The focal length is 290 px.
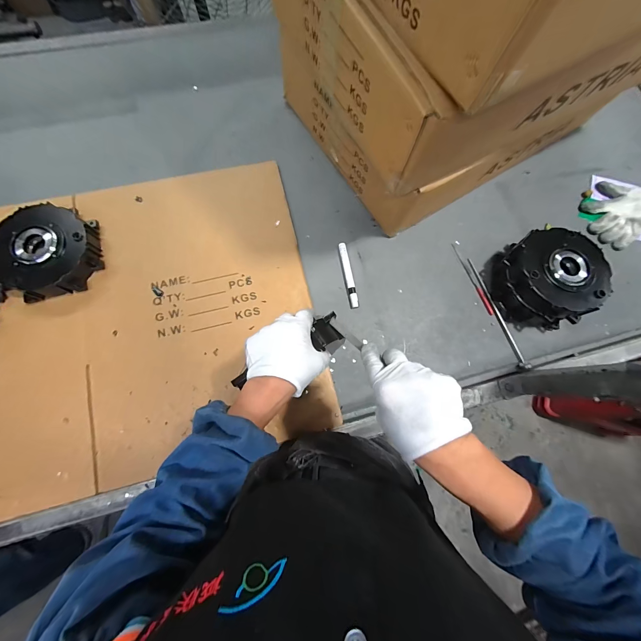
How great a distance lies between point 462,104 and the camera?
301 mm

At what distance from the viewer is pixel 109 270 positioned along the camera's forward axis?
56.9 cm

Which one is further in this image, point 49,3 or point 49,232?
point 49,3

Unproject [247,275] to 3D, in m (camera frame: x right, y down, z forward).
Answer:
(-0.148, -0.092, 0.585)

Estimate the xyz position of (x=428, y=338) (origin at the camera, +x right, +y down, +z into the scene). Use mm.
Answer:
(219, 36, 585)

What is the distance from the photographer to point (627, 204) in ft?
2.184

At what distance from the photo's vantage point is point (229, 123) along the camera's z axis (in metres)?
0.691

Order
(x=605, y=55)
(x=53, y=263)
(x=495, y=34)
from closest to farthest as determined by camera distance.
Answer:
(x=495, y=34) < (x=605, y=55) < (x=53, y=263)

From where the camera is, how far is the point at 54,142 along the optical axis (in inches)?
24.34

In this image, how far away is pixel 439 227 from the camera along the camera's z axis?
2.107ft

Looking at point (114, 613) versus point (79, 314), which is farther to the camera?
point (79, 314)

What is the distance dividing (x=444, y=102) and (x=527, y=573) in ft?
1.502

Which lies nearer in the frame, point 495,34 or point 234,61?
point 495,34

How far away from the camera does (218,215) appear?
609 millimetres

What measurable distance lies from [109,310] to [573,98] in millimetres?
867

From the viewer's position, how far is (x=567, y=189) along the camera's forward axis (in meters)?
0.694

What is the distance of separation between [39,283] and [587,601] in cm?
81.5

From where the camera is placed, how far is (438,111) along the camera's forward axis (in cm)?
32.2

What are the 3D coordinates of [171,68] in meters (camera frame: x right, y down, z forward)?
(-0.359, -0.606, 0.692)

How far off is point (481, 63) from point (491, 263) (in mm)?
447

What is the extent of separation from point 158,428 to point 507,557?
0.523m

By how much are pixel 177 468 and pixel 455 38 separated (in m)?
0.513

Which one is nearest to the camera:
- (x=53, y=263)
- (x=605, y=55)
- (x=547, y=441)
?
(x=605, y=55)
